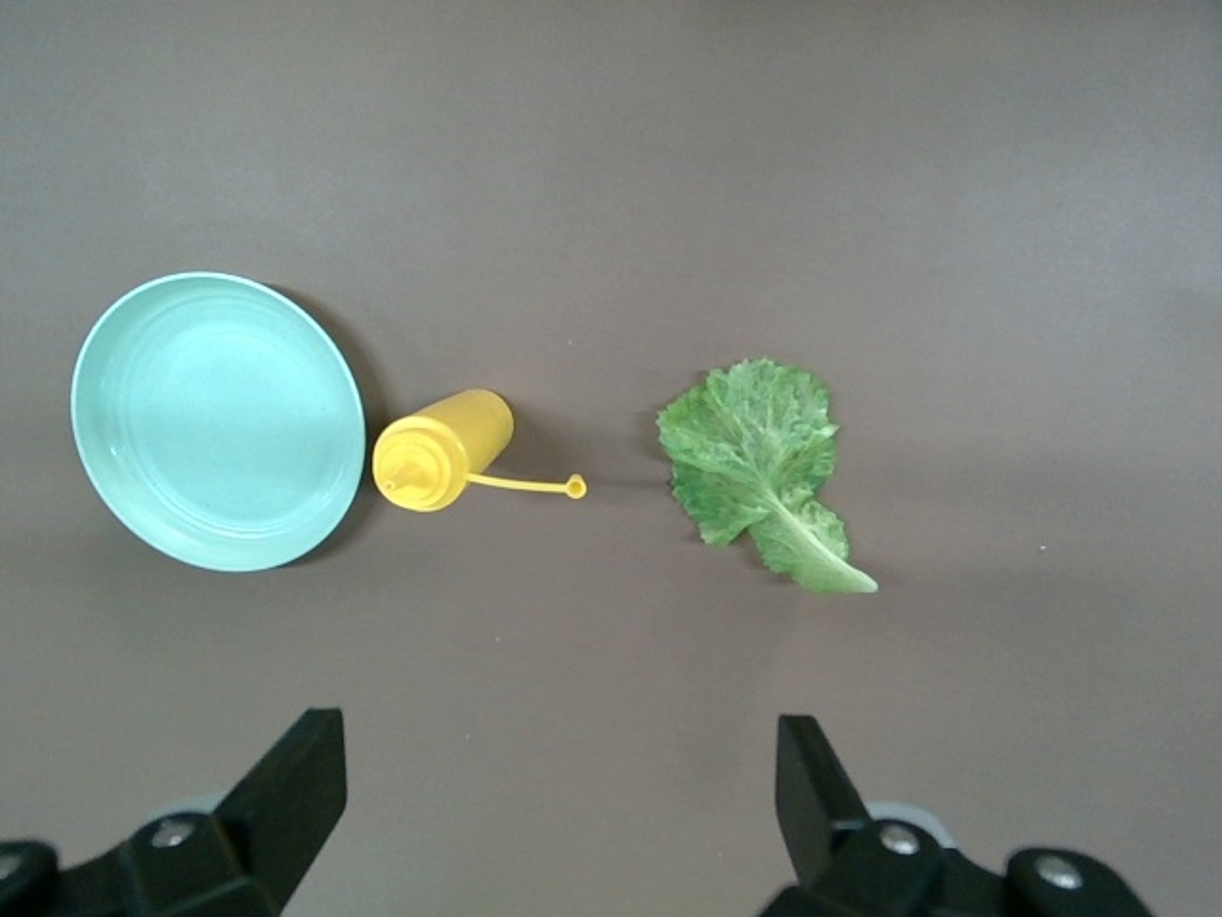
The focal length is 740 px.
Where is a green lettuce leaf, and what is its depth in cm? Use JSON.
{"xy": [749, 444], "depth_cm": 47.3}
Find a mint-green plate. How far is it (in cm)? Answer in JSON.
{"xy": [218, 419], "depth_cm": 50.3}
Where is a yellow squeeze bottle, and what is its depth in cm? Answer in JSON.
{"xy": [430, 453], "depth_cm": 35.0}
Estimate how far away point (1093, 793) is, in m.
0.531
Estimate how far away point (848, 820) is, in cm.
11.2
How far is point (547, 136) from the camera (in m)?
0.458
